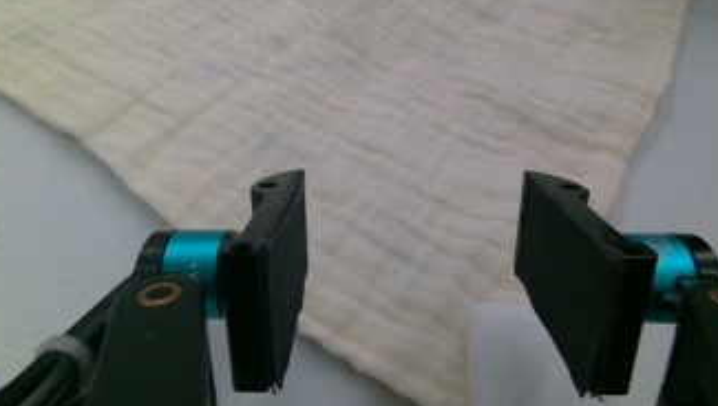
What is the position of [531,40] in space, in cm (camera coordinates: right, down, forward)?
(7.6, -7.1, 20.6)

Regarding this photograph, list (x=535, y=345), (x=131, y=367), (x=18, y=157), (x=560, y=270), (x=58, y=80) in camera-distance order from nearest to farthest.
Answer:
1. (x=131, y=367)
2. (x=560, y=270)
3. (x=535, y=345)
4. (x=18, y=157)
5. (x=58, y=80)

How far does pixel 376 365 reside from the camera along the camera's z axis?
0.12m

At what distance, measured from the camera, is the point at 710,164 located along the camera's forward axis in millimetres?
170

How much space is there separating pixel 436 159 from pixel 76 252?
112mm

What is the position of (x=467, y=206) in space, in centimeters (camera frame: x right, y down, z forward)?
(3.4, 0.1, 15.1)

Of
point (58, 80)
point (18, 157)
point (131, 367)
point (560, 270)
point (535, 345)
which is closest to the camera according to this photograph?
point (131, 367)

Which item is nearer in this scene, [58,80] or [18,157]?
[18,157]

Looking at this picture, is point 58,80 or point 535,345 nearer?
point 535,345

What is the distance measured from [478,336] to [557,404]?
0.02 meters

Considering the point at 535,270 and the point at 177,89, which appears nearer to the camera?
the point at 535,270

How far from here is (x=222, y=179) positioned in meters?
0.15

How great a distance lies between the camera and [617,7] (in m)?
0.23

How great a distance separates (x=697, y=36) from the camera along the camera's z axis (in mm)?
217

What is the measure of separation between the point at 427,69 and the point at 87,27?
13.9cm

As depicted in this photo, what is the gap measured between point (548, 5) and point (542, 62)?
45 mm

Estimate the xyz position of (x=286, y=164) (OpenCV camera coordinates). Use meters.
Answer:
(-0.024, -0.013, 0.157)

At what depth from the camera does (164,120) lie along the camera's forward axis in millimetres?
165

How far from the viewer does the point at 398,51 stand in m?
0.20

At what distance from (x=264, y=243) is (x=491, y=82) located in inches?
5.64

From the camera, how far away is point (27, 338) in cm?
12.0

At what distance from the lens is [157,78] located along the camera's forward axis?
17.7 centimetres

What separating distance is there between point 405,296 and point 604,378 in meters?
0.07
